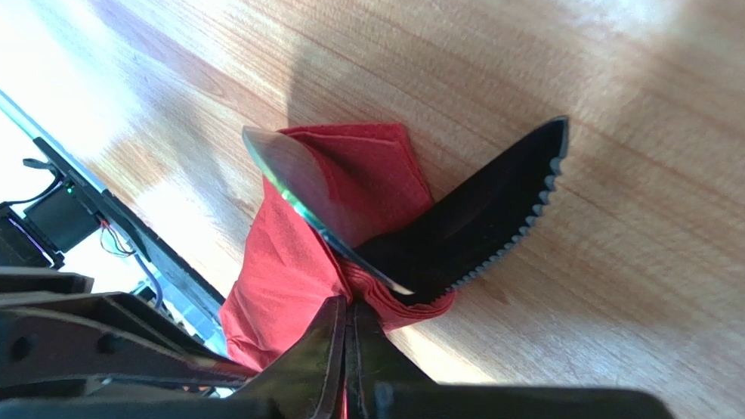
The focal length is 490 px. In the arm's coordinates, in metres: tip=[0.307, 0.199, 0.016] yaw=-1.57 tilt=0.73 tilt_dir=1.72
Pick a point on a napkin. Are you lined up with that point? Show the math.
Napkin: at (284, 281)
Spot straight below the gripper: (362, 288)
Offset right in the image ≈ -0.021 m
Offset up in the image ≈ -0.002 m
Image right, in the arm's axes = (cos(yaw), sin(yaw)) = (cos(-1.57), sin(-1.57)) = (0.001, -1.000)
Image up, in the arm's axes = (-sin(yaw), cos(yaw)) = (1.000, 0.001)
Move = offset right * image right + offset up * image up = -0.021 * (0.001, -1.000) + (-0.002) * (1.000, 0.001) = (-0.002, 0.021) m
New position = tip + move = (0.307, 0.199) + (-0.002, 0.021) = (0.305, 0.220) m
Length of the move = sqrt((-0.002)^2 + 0.021^2) = 0.021 m
Lined up (within 0.02 m)? 0.021 >= 0.02, so no
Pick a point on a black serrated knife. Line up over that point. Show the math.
Black serrated knife: at (487, 213)
Spot straight below the gripper: (362, 288)
Offset right in the image ≈ 0.032 m
Offset up in the image ≈ 0.069 m
Image right, in the arm's axes = (cos(yaw), sin(yaw)) = (cos(-1.57), sin(-1.57)) = (0.001, -1.000)
Image up, in the arm's axes = (-sin(yaw), cos(yaw)) = (1.000, 0.001)
Move = offset right * image right + offset up * image up = 0.032 * (0.001, -1.000) + 0.069 * (1.000, 0.001) = (0.069, -0.032) m
New position = tip + move = (0.307, 0.199) + (0.069, -0.032) = (0.376, 0.167) m
Length of the move = sqrt(0.069^2 + (-0.032)^2) = 0.076 m
Lined up before the move (within 0.02 m)? 0.076 >= 0.02, so no
